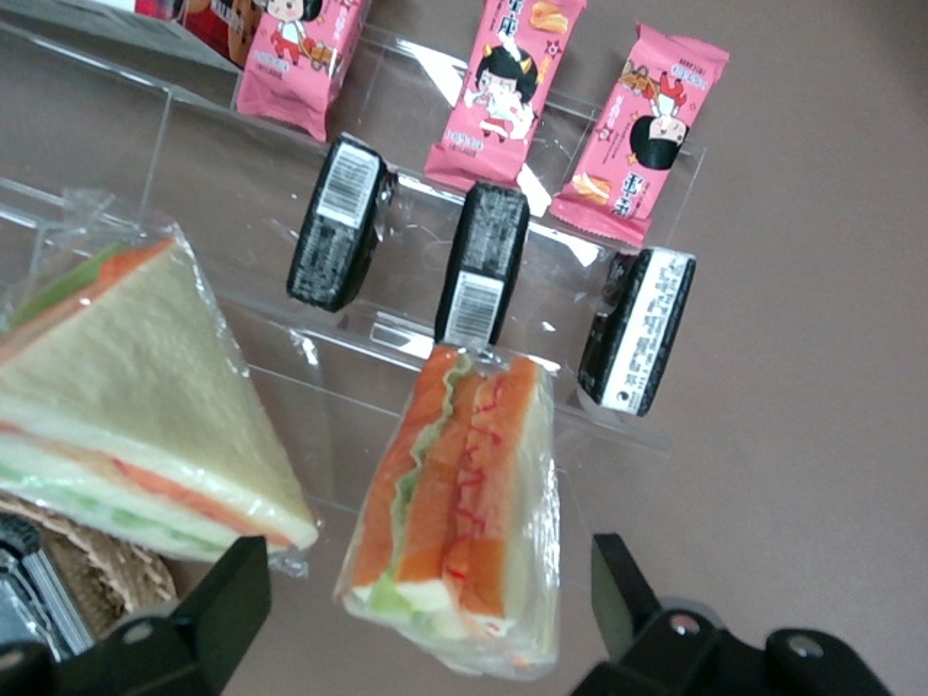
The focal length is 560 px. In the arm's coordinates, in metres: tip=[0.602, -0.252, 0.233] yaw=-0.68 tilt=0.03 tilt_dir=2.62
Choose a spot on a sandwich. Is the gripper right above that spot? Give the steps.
Sandwich: at (457, 508)
Spot straight below the gripper: (435, 540)
Gap right in the picture ≈ 0.006 m
Gap up in the picture ≈ 0.007 m
Picture right, in the arm's axes = (cos(yaw), sin(yaw)) = (cos(-0.68), sin(-0.68)) = (0.778, -0.629)
Picture up, in the arm's axes = (-sin(yaw), cos(yaw)) = (0.629, 0.778)
Move = gap right × picture right + gap up × picture up = 0.006 × (0.778, -0.629) + 0.007 × (0.629, 0.778) = (0.009, 0.002) m
Goal = tip + move = (0.602, -0.252) + (0.009, 0.002) = (0.611, -0.250) m
Length of the move = √(0.009² + 0.002²) = 0.009 m
Lined up (within 0.02 m)? 0.009 < 0.02, so yes
